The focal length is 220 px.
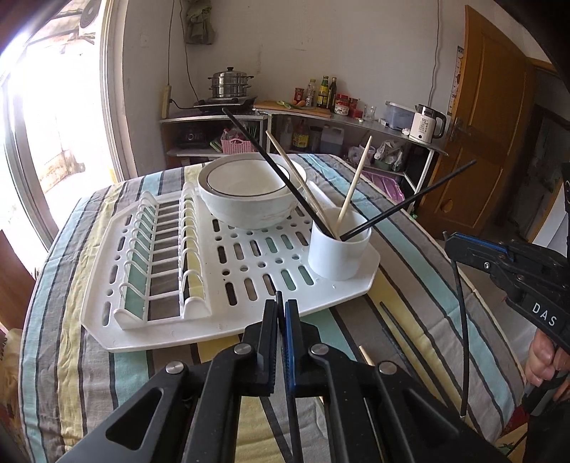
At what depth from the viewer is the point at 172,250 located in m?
0.28

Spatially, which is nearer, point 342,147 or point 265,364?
point 265,364

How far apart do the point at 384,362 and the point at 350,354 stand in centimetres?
15.3

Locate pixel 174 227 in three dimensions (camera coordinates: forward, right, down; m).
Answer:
(0.310, -0.169, -0.034)

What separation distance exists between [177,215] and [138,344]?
22.6cm

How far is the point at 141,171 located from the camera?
1.12 meters

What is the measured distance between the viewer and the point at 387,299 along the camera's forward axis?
10.04 inches

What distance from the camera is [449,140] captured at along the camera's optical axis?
3.191 ft

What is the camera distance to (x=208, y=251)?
0.28 m

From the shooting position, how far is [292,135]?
1405mm

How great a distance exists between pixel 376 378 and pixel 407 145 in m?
1.73

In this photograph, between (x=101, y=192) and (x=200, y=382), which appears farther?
(x=101, y=192)

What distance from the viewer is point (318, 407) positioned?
160 mm

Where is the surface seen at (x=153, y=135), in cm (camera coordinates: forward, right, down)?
(109.4, -83.4, -73.9)

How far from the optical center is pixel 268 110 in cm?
104.1

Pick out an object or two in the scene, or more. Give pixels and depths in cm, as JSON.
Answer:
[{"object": "white rack", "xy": [214, 331], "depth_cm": 19.8}, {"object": "tabletop", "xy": [428, 249], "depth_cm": 33.3}, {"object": "wood-coloured stick", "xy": [367, 356], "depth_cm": 19.5}, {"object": "white cup", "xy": [335, 256], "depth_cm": 23.2}]

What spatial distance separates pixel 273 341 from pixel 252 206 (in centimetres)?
18.8

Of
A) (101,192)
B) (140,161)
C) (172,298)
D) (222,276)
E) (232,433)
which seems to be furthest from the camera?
(140,161)
